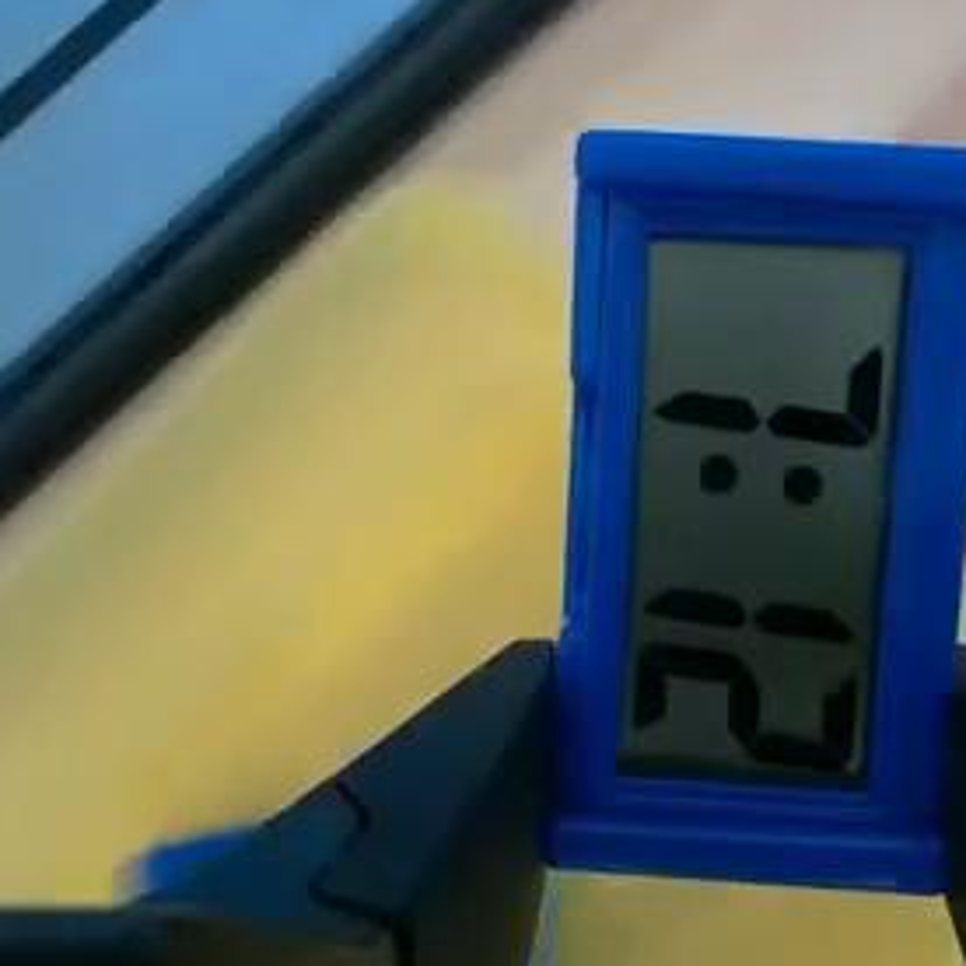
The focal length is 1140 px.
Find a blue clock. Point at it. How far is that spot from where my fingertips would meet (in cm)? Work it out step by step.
Where the fingertips would meet: at (731, 692), depth ≈ 11.0 cm
Blue clock: at (782, 509), depth ≈ 9.3 cm
Forward = object depth - fingertip depth = 9.3 - 11.0 = -1.7 cm
Right of the fingertips ≈ 0.3 cm
Down from the fingertips ≈ -1.8 cm
Total distance = √(forward² + right² + down²) = √((-1.7)² + 0.3² + (-1.8)²) = 2.5 cm
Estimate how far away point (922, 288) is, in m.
0.090
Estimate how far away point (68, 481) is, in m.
0.297
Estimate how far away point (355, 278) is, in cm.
30.1
